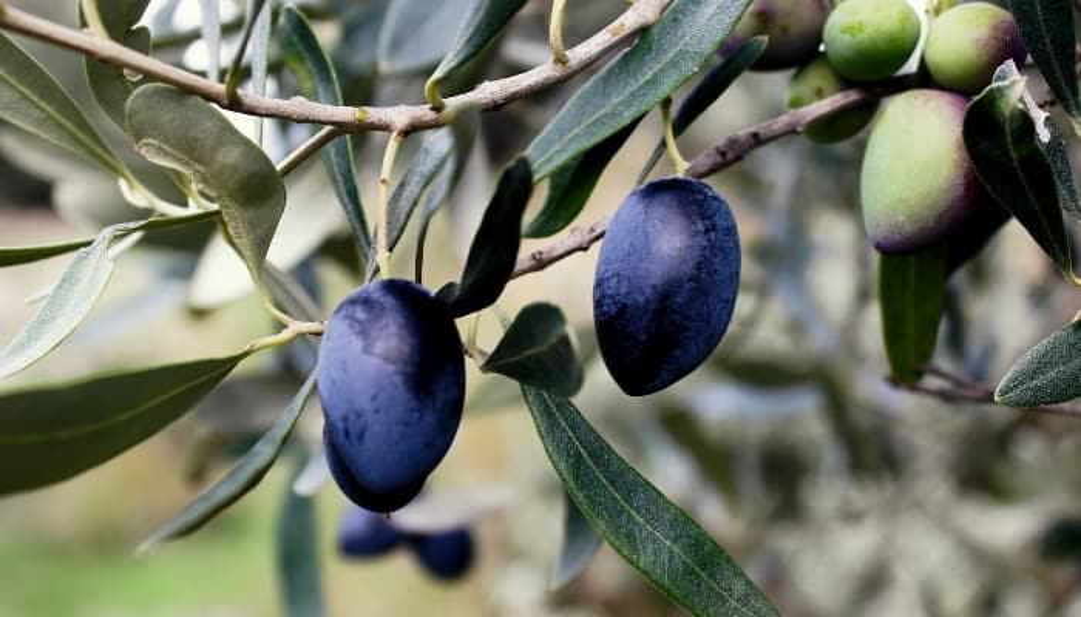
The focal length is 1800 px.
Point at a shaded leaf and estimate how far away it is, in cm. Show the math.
Pixel: (326, 93)
Edge pixels: (289, 6), (366, 253)
Size in the image = sqrt((366 - 289)^2 + (253 - 6)^2) = 259 px
True size: about 3.4 cm
Depth = focal length * true size / size in the image = 1800 * 3.4 / 259 = 23.6 cm
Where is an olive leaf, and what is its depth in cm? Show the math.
Pixel: (212, 164)
Edge pixels: (142, 87), (274, 233)
Size in the image = sqrt((274 - 142)^2 + (233 - 87)^2) = 197 px
True size: about 2.2 cm
Depth = focal length * true size / size in the image = 1800 * 2.2 / 197 = 20.1 cm
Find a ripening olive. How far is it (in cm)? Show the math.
Pixel: (388, 391)
Edge pixels: (379, 511), (397, 279)
Size in the image = sqrt((397 - 379)^2 + (511 - 279)^2) = 233 px
True size: about 2.4 cm
Depth = focal length * true size / size in the image = 1800 * 2.4 / 233 = 18.5 cm
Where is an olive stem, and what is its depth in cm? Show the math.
Pixel: (386, 204)
Edge pixels: (383, 276), (391, 133)
Size in the image = sqrt((391 - 383)^2 + (276 - 133)^2) = 143 px
True size: about 1.6 cm
Depth = focal length * true size / size in the image = 1800 * 1.6 / 143 = 20.1 cm
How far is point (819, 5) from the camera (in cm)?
22.8
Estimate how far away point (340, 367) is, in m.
0.18
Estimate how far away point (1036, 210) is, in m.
0.20
